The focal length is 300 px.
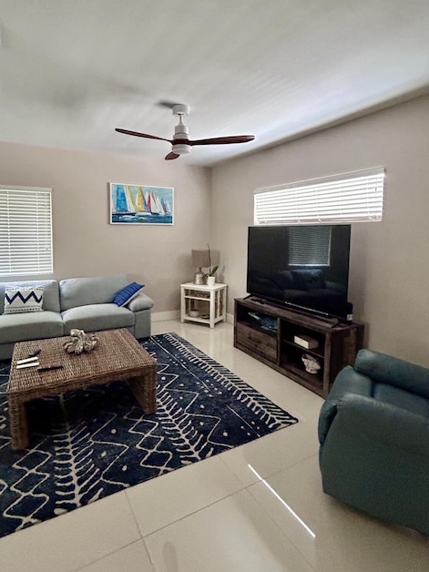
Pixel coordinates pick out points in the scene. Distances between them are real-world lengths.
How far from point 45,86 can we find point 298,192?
9.03 feet

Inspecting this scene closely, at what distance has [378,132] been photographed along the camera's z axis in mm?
2660

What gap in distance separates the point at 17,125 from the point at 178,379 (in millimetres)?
3126

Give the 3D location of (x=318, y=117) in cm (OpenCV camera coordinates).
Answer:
(101, -166, 280)

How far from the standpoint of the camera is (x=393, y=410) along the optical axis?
1.55 metres

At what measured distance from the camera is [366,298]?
9.70 ft

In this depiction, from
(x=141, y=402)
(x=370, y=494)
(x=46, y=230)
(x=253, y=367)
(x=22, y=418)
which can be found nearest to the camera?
(x=370, y=494)

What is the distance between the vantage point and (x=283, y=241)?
328 cm

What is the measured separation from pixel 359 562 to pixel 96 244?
4176 mm

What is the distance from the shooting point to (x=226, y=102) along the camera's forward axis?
246 cm

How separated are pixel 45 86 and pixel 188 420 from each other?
2805 mm

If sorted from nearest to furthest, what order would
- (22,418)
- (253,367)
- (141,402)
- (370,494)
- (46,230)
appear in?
(370,494) → (22,418) → (141,402) → (253,367) → (46,230)

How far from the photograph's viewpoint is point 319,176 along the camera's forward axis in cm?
326

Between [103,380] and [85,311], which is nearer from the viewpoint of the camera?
[103,380]

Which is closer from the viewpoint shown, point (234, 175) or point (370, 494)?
point (370, 494)

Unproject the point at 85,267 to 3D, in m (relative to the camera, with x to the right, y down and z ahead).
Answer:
(-1.90, -0.31, 4.36)

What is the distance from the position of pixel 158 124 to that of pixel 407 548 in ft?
11.7

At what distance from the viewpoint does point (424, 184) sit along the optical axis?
2413mm

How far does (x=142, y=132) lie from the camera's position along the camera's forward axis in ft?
10.6

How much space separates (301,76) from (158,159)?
2892mm

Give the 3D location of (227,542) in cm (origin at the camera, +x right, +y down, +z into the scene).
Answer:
(6, 118, 156)

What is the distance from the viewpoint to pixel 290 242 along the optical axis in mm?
3207

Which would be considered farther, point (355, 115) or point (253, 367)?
point (253, 367)
